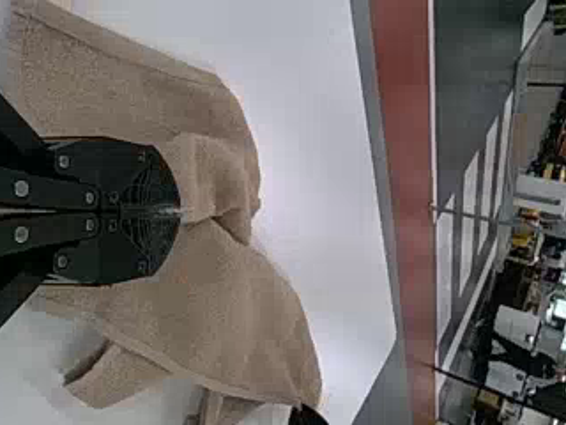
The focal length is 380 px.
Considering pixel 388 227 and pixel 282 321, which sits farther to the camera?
pixel 388 227

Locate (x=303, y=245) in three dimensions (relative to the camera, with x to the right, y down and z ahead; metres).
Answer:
(0.028, 0.044, 0.521)

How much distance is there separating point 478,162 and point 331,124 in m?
4.908

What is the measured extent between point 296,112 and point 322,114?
0.186 feet

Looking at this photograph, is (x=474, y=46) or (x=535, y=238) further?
(x=535, y=238)

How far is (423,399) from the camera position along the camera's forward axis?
490.3 cm

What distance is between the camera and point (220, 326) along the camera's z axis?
0.384 meters

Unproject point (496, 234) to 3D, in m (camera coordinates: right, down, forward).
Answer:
(3.914, 0.405, 6.763)

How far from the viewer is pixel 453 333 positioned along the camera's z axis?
5479mm

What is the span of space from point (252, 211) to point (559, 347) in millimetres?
9623

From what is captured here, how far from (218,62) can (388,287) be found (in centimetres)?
62.4

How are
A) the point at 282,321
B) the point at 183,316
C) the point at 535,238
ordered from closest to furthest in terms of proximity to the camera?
1. the point at 183,316
2. the point at 282,321
3. the point at 535,238

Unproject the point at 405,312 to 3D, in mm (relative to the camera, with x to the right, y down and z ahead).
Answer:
(1170, 949, 3568)

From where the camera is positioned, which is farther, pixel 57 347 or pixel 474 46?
pixel 474 46

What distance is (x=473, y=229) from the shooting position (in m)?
5.126

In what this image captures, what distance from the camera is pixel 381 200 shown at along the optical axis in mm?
2636

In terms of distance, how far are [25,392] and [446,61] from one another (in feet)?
11.558

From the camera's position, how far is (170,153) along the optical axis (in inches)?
12.47

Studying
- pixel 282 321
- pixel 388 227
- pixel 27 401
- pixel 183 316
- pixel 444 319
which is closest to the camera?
pixel 27 401

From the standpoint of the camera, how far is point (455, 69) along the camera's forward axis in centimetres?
332.0

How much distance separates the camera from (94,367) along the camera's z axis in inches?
12.46

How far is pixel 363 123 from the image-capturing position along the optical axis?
58.2 cm

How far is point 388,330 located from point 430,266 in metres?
3.364
